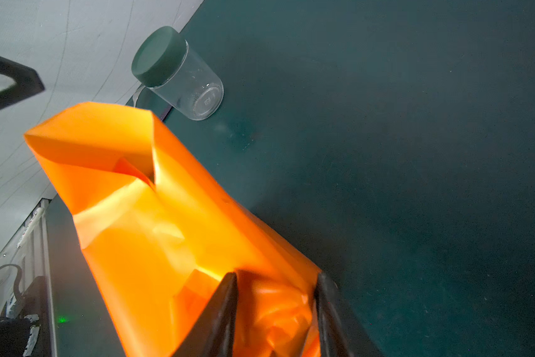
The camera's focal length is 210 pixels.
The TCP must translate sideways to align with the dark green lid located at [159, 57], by 14.7 centimetres to the left.
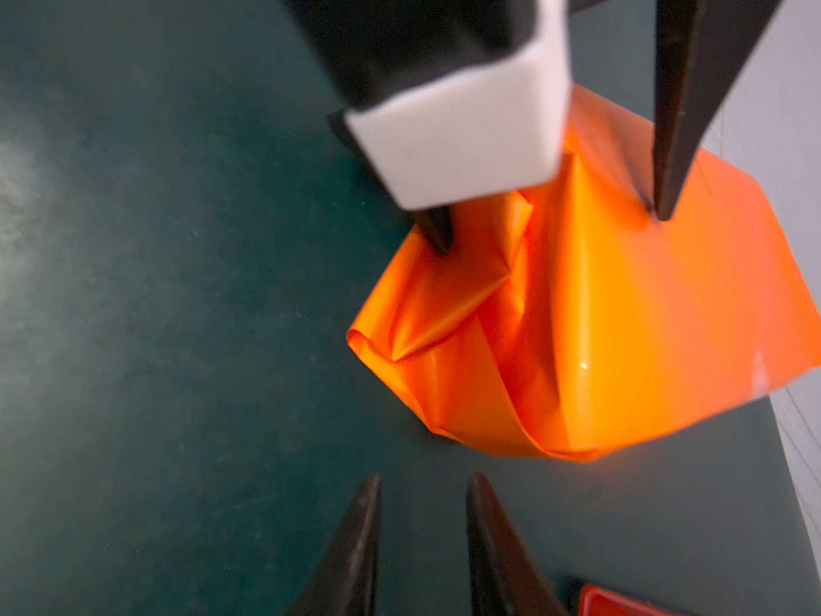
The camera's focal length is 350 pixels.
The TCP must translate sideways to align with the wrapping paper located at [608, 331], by 6.2 centimetres to the right.
